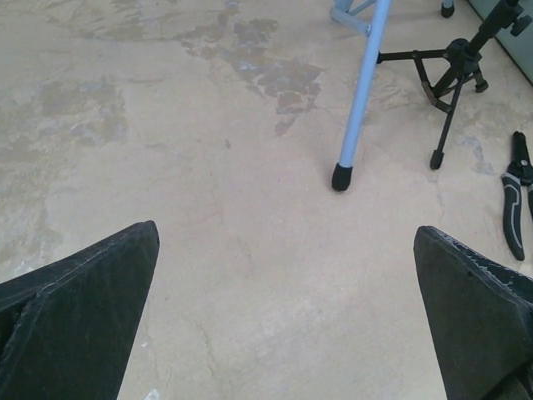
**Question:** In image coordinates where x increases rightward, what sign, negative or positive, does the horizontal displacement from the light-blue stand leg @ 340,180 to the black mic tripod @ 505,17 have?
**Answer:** Positive

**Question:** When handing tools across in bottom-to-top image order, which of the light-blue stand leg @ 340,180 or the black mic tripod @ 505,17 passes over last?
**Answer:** The black mic tripod

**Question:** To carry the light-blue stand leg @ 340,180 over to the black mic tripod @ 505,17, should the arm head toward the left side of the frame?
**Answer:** No

